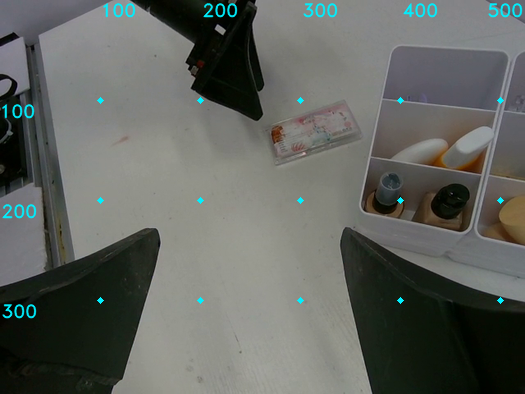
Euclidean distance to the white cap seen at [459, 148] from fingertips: 20 cm
